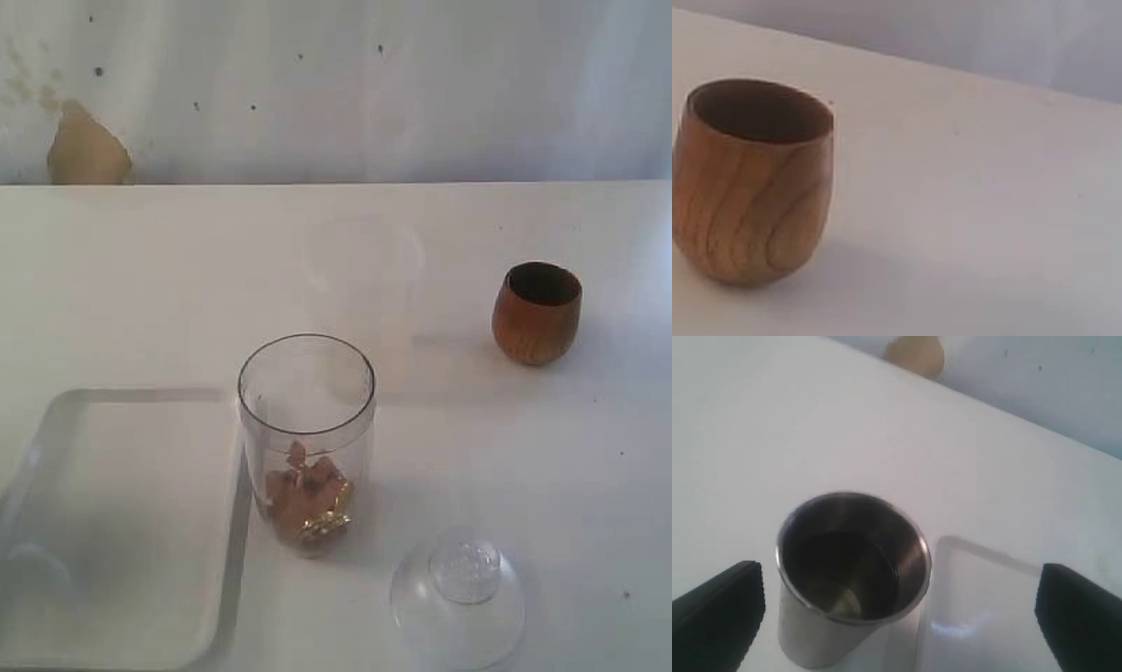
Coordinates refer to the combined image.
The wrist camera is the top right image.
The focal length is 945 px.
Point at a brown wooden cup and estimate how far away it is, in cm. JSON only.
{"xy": [749, 179], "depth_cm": 39.6}
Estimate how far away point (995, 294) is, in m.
0.472
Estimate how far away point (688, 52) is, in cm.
68.5
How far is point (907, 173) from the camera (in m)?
0.571
